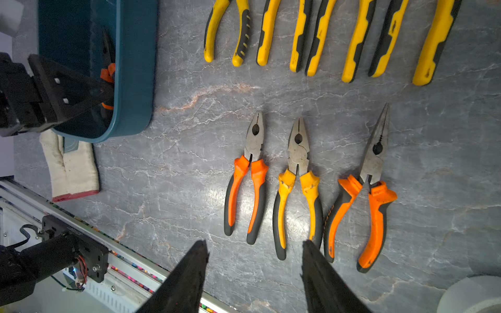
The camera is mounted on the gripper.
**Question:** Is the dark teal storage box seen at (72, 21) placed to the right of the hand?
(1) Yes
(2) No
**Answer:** (2)

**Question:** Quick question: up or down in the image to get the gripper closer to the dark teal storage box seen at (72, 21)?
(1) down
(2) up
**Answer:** (2)

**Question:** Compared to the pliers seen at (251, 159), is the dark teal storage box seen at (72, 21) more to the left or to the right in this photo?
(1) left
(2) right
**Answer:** (1)

